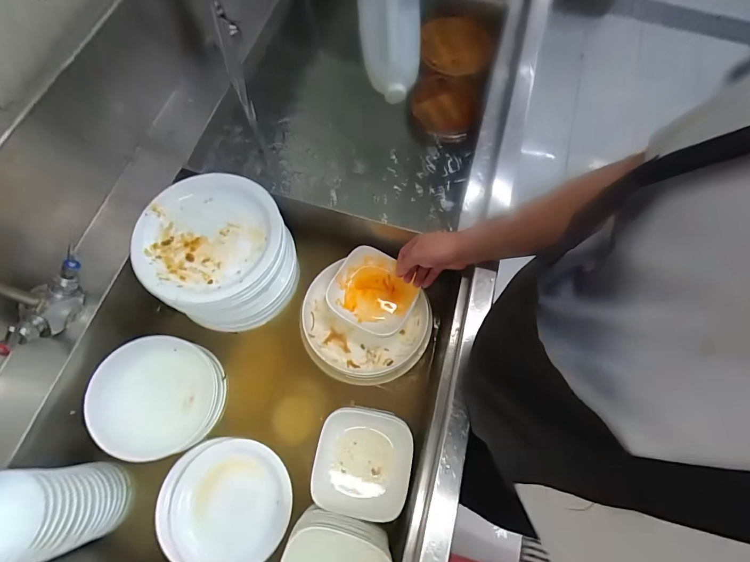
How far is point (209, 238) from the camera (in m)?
0.581
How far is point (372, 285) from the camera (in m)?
0.661
